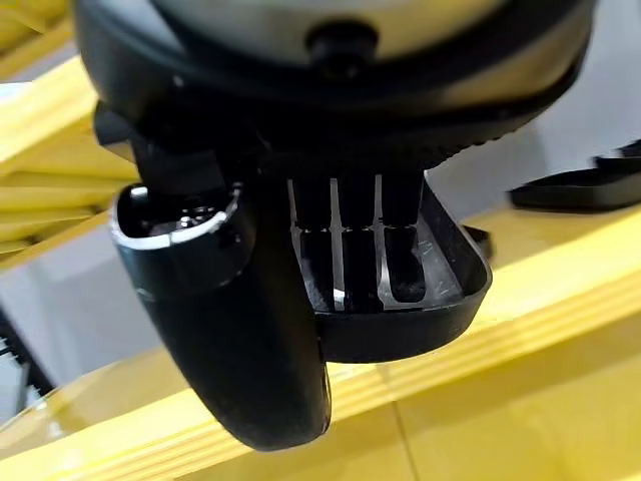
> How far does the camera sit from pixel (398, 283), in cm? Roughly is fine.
It's about 14 cm away.
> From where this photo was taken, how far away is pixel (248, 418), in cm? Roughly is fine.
7 cm from the camera.
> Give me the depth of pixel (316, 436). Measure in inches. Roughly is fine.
Maybe 3 in.
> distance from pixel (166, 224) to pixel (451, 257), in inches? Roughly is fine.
I get 6 in.
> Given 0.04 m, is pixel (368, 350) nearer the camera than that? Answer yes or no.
No
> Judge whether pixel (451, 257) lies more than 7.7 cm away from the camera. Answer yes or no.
Yes
